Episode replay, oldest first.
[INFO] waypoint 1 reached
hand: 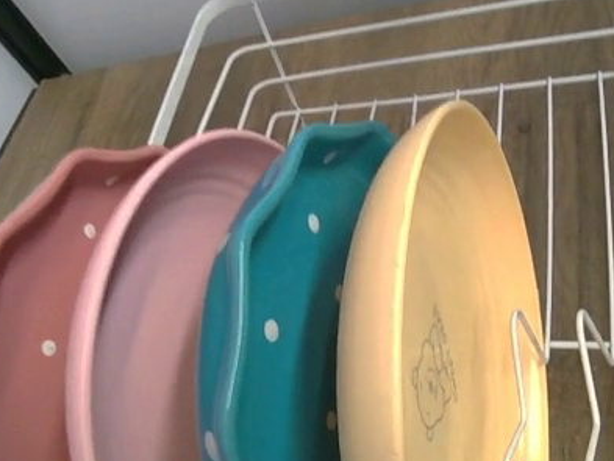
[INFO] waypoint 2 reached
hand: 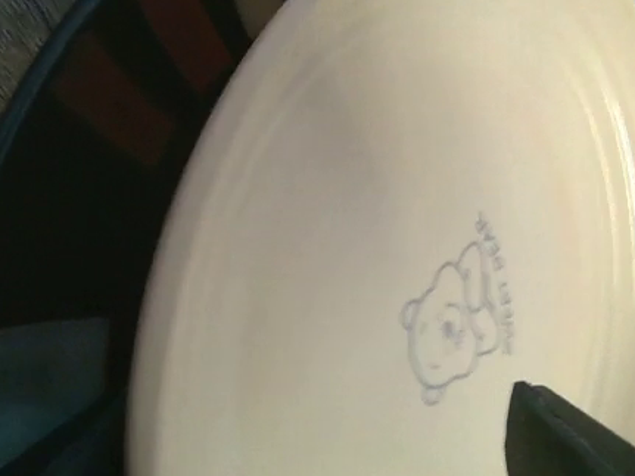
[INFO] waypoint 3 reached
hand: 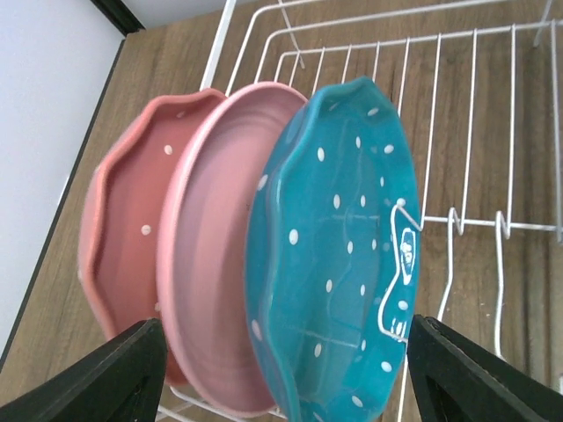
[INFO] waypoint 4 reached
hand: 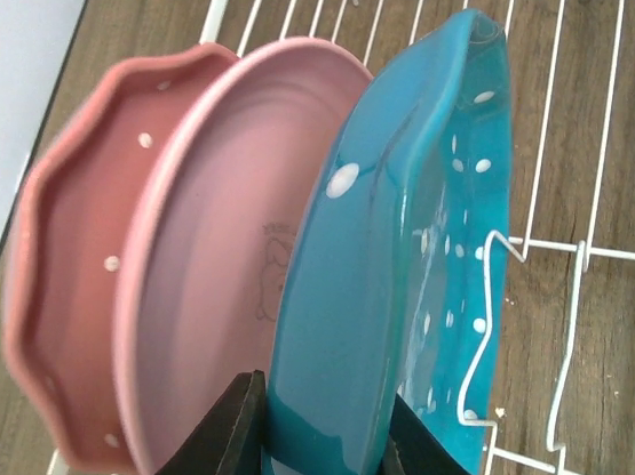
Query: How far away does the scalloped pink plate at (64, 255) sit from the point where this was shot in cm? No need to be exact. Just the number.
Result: 15
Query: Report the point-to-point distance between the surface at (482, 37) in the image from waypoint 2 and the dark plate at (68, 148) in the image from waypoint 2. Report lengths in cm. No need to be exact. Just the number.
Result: 10
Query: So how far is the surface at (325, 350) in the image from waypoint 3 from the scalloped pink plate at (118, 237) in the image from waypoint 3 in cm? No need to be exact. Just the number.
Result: 13
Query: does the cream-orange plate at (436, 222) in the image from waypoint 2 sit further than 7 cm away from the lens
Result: Yes
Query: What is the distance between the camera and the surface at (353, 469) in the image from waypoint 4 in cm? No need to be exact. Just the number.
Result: 7
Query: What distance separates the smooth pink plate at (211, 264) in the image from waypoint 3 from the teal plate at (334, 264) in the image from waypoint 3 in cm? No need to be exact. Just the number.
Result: 7
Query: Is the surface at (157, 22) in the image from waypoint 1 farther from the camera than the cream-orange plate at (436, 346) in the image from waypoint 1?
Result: Yes
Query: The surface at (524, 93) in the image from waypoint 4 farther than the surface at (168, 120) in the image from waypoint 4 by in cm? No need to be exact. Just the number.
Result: 12
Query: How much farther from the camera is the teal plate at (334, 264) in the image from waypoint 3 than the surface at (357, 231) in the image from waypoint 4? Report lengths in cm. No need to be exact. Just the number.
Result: 12
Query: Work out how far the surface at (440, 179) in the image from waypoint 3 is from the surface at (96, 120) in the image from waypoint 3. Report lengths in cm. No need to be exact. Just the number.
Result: 51
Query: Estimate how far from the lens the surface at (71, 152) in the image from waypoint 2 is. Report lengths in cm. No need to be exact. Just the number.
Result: 8
